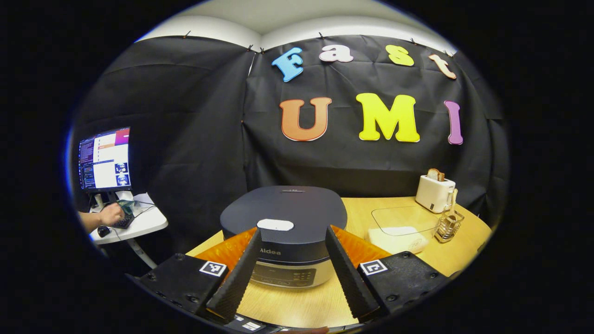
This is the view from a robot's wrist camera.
**Question:** The spot at (371,167) — depth?
**Answer:** 0.669 m

**Question:** Using depth, how far is the spot at (314,71) from the spot at (374,105)?
**Answer:** 0.431 m

**Question:** What's the range from the camera to the spot at (314,71)?
**Answer:** 0.709 m

**Question:** The spot at (374,105) vs the spot at (212,165): is the first one farther from the camera? True or false?
**Answer:** false

**Question:** i need the depth for the spot at (278,277)
**Answer:** 0.152 m

**Question:** how far past the spot at (202,131) is the spot at (265,62), depth-wise
**Answer:** 0.119 m

**Question:** Distance between the spot at (212,165) and the spot at (371,167) please
**Answer:** 0.873 m

**Question:** Any idea how far the spot at (278,277) is from the spot at (202,131)?
**Answer:** 0.845 m

